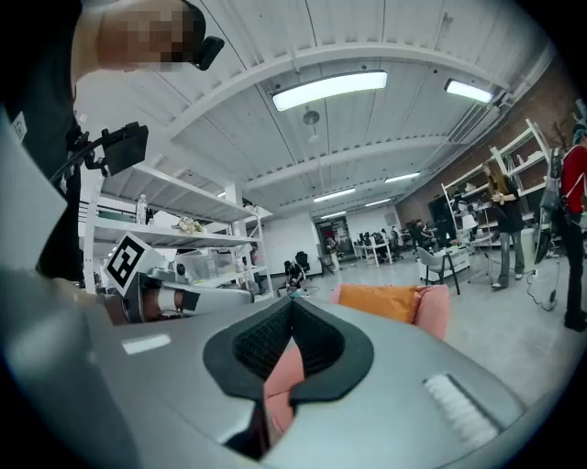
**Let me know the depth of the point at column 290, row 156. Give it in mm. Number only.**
2527

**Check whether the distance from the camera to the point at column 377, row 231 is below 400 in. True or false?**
True

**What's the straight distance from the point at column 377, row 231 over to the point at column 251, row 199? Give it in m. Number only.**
4.517

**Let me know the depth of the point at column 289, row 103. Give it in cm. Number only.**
115.8

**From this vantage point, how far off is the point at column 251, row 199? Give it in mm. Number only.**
3673

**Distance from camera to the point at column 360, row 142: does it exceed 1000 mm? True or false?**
True

